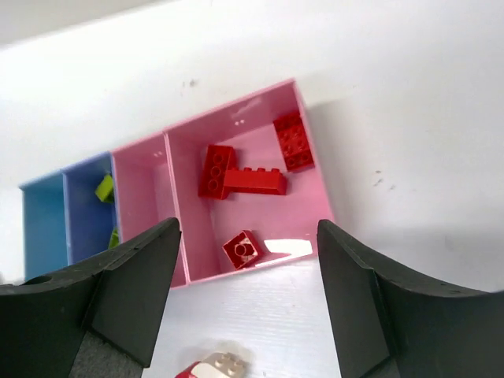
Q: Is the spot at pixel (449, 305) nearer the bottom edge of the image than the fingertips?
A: Yes
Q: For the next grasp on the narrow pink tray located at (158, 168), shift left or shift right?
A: left
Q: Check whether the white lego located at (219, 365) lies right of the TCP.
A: No
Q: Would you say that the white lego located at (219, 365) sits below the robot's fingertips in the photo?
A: Yes
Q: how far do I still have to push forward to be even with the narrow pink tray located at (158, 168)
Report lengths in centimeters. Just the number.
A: 20.1
